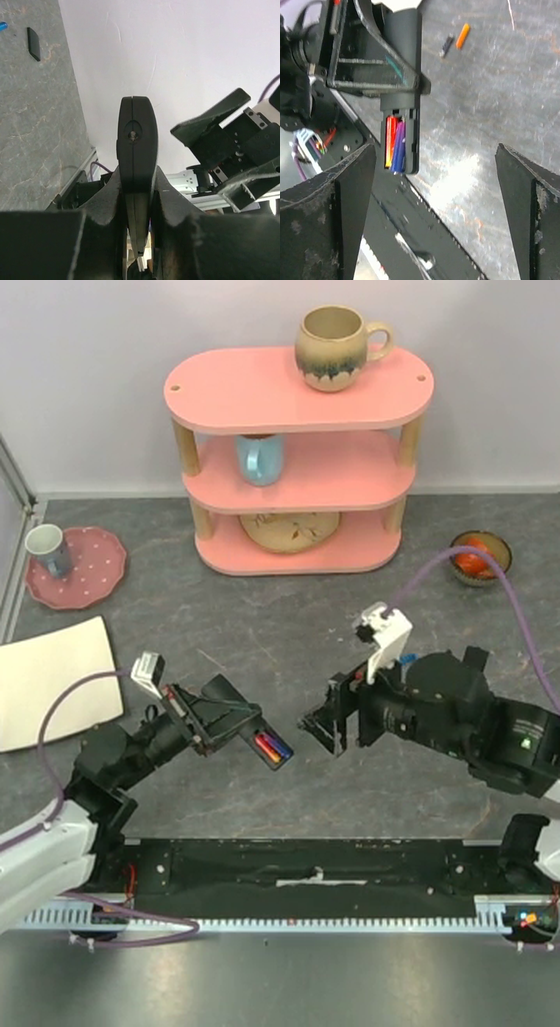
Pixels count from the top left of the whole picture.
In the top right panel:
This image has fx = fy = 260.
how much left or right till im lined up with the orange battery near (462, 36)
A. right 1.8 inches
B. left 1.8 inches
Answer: A
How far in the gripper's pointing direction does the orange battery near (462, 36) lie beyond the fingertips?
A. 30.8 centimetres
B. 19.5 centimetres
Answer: A
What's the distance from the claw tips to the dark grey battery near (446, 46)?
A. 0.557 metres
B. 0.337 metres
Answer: B
